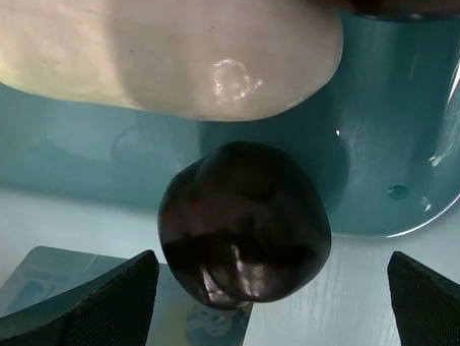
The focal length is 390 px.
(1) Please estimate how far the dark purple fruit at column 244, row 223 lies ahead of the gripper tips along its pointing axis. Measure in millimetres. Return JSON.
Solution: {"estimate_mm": 6}
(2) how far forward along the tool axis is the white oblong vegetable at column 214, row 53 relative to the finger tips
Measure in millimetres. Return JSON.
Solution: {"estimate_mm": 30}
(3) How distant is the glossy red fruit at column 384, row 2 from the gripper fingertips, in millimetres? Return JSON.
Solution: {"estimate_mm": 97}
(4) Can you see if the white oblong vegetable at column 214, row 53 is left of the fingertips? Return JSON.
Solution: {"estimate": true}
